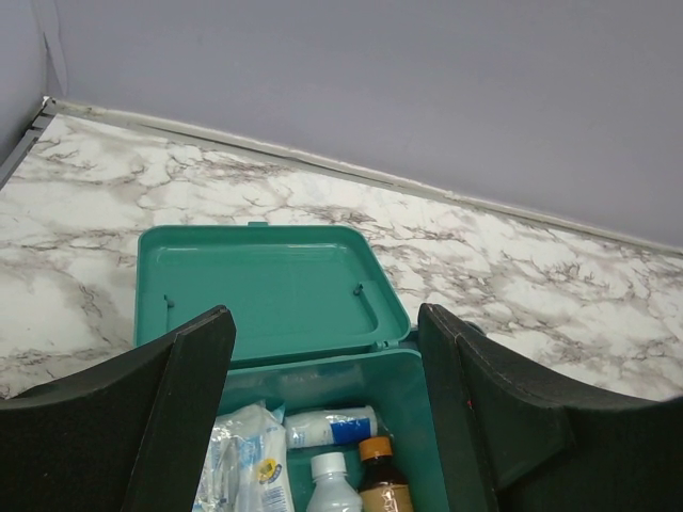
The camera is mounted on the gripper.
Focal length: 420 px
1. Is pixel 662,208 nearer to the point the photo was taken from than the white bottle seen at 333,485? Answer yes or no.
no
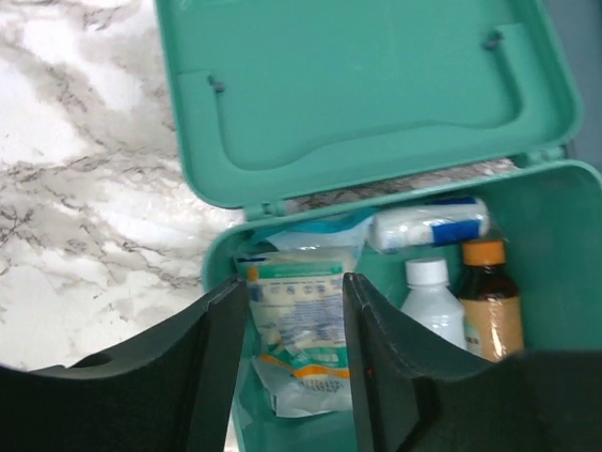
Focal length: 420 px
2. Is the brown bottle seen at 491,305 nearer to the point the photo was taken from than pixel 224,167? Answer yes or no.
no
